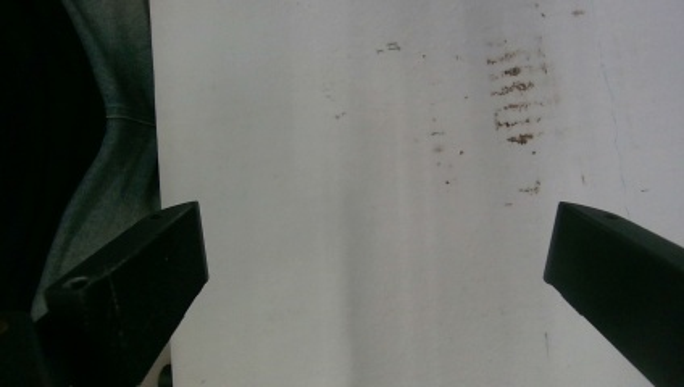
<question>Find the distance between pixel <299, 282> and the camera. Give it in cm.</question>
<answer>23 cm</answer>
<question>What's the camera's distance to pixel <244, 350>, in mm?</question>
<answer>224 mm</answer>
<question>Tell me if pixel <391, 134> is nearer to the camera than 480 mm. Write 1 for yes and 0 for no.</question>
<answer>1</answer>
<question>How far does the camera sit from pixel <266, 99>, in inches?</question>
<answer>9 in</answer>
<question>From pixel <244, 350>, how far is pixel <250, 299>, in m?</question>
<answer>0.03 m</answer>
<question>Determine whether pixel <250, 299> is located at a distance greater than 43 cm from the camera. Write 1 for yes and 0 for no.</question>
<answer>0</answer>
